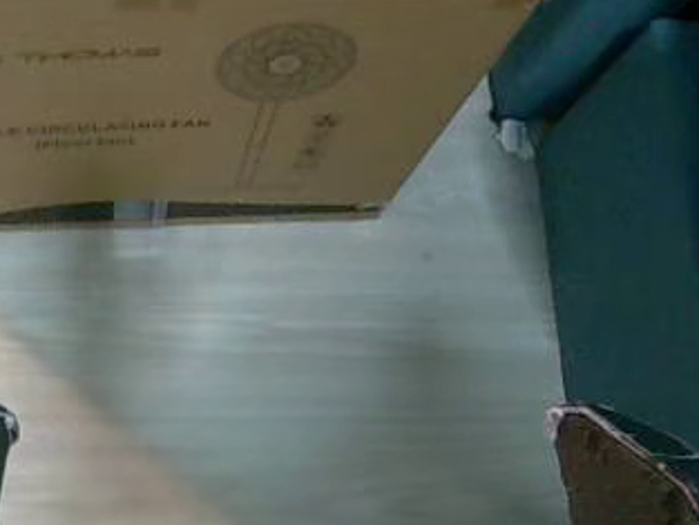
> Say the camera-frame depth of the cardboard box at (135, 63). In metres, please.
0.495 m
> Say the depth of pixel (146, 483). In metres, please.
0.682 m
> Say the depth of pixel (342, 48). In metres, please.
0.512 m
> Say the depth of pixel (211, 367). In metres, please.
0.735 m
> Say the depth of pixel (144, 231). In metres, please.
0.769 m
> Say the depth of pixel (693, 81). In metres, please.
0.697 m
